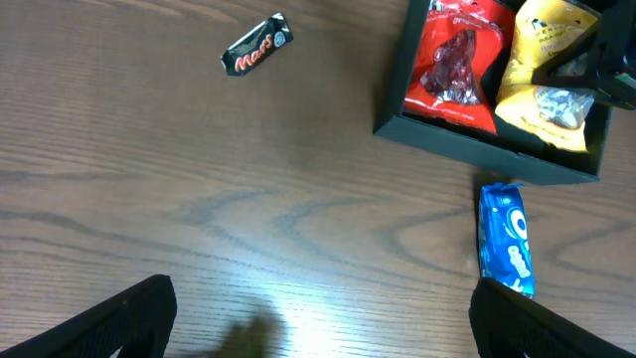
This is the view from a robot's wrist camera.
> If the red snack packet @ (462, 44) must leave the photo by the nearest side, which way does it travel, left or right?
right
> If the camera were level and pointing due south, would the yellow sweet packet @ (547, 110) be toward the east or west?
west
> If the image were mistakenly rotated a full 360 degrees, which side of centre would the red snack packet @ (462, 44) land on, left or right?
right
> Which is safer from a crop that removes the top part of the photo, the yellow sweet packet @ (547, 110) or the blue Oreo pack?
the blue Oreo pack
